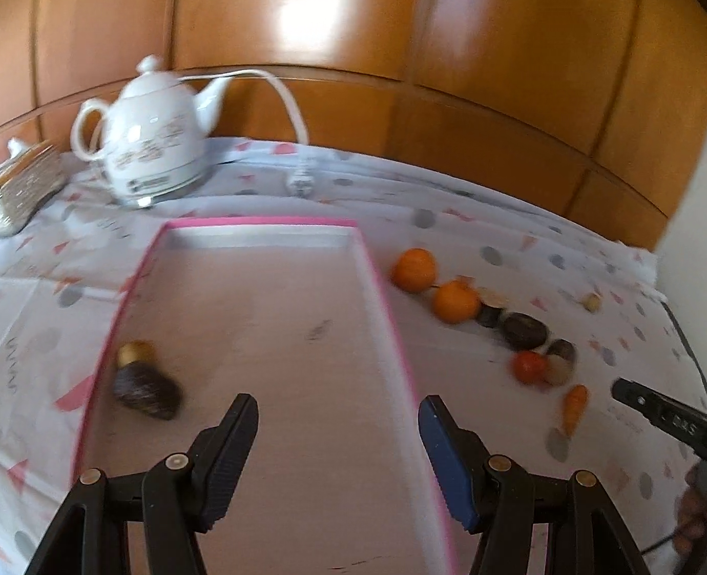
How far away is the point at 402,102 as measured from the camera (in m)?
0.431

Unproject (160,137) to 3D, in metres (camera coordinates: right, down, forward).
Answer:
(-0.223, -0.183, 0.290)

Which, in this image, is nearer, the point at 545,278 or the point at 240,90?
the point at 545,278

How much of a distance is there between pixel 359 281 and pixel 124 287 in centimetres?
21.4

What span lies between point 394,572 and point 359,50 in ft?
1.855

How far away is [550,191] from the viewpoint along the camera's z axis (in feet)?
1.669

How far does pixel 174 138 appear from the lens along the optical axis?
0.303 m

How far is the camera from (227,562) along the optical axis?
0.102m

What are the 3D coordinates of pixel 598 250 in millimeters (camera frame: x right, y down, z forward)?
(517, -92, 515)

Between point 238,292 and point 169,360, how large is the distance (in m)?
0.081

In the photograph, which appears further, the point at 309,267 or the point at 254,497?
the point at 309,267

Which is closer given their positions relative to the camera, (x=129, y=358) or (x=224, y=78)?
(x=129, y=358)

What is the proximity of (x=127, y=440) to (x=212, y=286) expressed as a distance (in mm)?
141

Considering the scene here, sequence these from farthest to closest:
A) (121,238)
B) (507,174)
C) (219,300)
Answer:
1. (507,174)
2. (121,238)
3. (219,300)

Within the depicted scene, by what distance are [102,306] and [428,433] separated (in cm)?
26.6

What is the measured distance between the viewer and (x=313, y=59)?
382mm

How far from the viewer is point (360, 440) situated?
17.0 cm

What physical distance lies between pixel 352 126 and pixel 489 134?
9.05 inches

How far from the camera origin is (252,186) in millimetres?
387

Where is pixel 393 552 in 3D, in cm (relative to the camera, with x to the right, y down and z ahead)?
(2.4, 13.7, 12.1)

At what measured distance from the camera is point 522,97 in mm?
400

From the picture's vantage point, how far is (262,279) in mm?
257

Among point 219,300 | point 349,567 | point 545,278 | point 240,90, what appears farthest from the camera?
point 240,90
